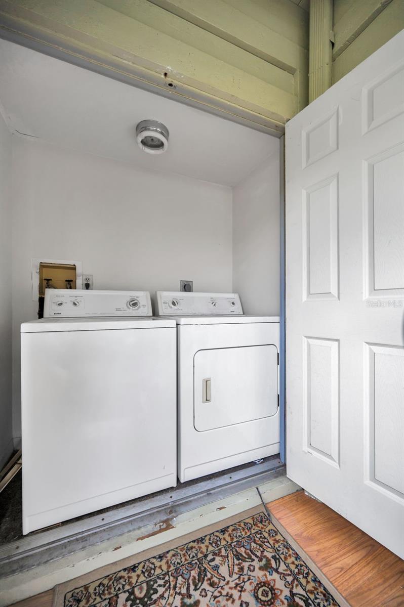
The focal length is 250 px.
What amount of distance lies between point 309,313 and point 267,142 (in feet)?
4.33

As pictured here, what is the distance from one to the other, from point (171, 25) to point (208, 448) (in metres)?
2.10

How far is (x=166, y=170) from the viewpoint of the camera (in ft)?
7.09

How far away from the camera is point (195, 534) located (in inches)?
44.1

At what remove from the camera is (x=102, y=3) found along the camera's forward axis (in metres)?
1.03

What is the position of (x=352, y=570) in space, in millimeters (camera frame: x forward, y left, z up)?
(956, -578, -1030)

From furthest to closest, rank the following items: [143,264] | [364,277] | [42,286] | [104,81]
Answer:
[143,264] > [42,286] > [104,81] > [364,277]

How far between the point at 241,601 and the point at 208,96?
2.11m

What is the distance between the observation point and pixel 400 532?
905 mm

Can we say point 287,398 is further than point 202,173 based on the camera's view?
No

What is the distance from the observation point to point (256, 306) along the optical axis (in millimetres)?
2053

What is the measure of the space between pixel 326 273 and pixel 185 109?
1.25 m

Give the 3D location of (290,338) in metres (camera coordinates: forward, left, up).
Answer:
(1.40, -0.50, -0.19)

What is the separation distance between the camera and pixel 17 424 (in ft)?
5.54

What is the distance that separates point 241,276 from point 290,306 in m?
0.93

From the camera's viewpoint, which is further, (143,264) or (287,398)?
(143,264)

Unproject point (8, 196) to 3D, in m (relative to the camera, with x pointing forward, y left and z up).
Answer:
(1.62, 1.26, 0.70)

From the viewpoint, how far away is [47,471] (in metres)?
1.05

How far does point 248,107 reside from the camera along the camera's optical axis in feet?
4.34

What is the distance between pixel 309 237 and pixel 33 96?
1707 millimetres

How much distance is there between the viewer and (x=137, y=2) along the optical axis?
108 centimetres

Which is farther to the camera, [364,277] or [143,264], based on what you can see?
[143,264]

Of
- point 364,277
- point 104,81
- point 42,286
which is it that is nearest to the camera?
point 364,277
